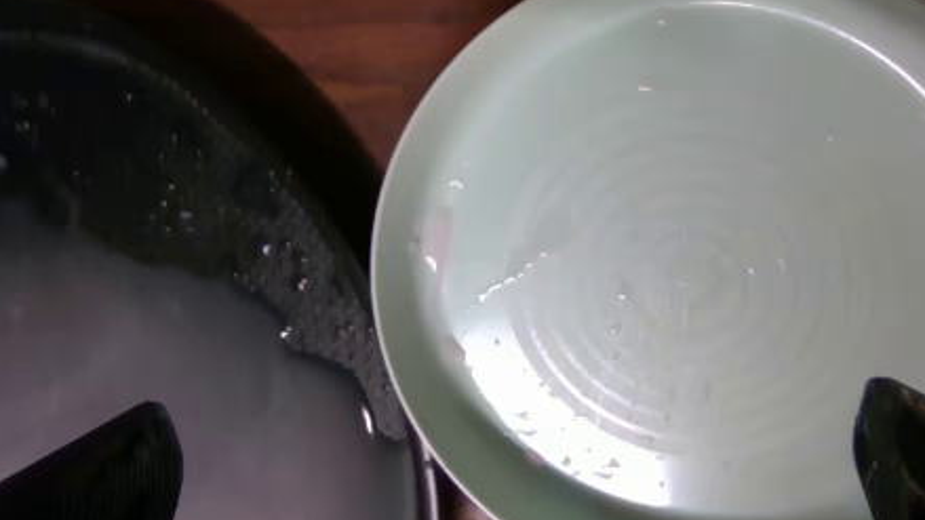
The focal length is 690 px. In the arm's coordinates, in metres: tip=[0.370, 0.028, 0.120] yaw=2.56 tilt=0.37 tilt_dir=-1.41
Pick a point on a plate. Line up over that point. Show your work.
Plate: at (730, 209)
Spot straight below the gripper: (601, 249)
Error right in the picture: about 0.037 m
Error up in the picture: about 0.015 m
Picture right, in the arm's axes = (cos(yaw), sin(yaw)) = (cos(2.56), sin(2.56)) = (-0.836, 0.549)
Picture up, in the arm's axes = (-sin(yaw), cos(yaw)) = (-0.549, -0.836)
Move = error right * picture right + error up * picture up = 0.037 * (-0.836, 0.549) + 0.015 * (-0.549, -0.836) = (-0.039, 0.008) m
New position = tip + move = (0.370, 0.028) + (-0.039, 0.008) = (0.331, 0.036) m
Length of the move = sqrt((-0.039)^2 + 0.008^2) = 0.040 m
Lined up to begin with (within 0.02 m)? 0.040 >= 0.02, so no
